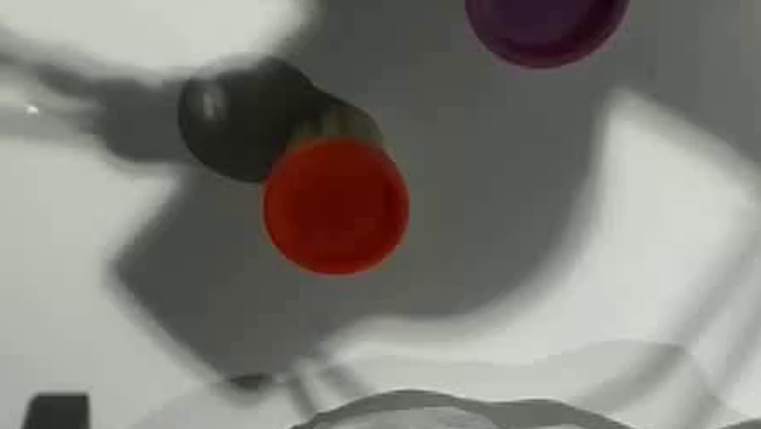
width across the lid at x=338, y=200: 5.1 cm
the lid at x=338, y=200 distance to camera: 44.9 cm
